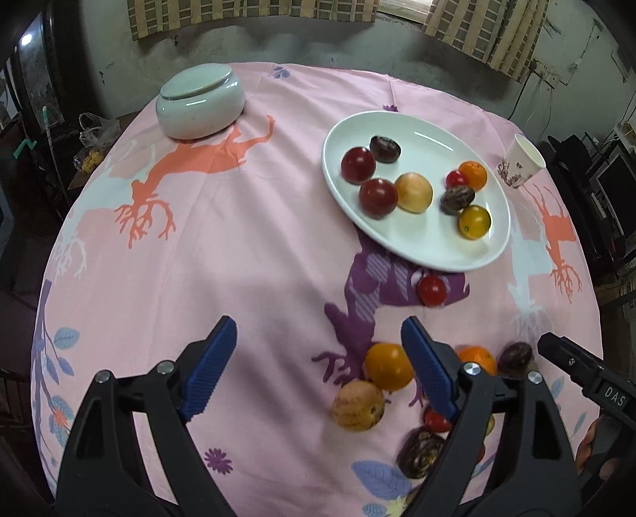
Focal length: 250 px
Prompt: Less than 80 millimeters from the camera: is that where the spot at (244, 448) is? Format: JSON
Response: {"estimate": false}

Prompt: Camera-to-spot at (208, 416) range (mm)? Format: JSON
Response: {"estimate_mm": 155}

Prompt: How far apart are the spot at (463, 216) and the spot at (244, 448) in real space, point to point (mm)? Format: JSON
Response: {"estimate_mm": 313}

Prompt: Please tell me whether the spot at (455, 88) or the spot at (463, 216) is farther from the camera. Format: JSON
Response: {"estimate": "spot at (455, 88)"}

